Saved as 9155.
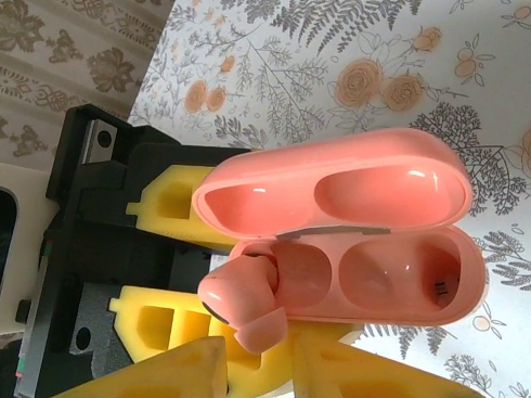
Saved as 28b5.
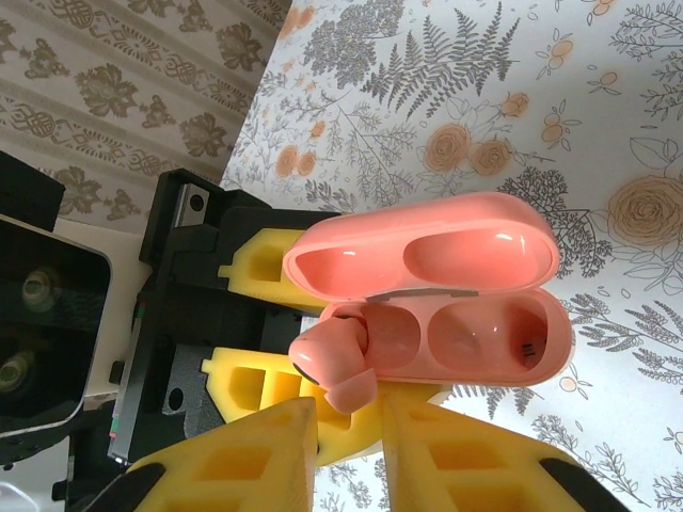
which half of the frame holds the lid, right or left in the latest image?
right
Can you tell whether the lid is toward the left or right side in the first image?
right
